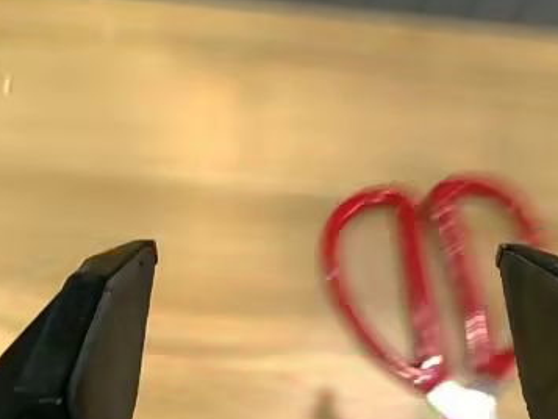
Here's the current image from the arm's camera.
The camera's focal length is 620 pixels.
The picture puts the surface at (77, 91) at a depth of 28.8 centimetres.
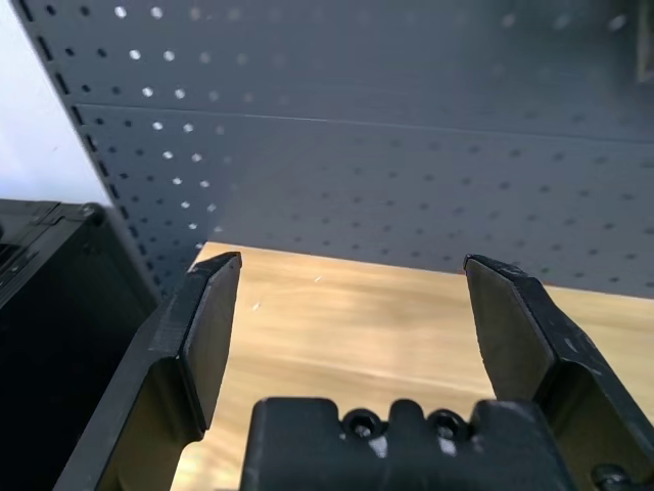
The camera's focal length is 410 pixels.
The picture puts the surface at (626, 211) at a depth of 25.5 centimetres.
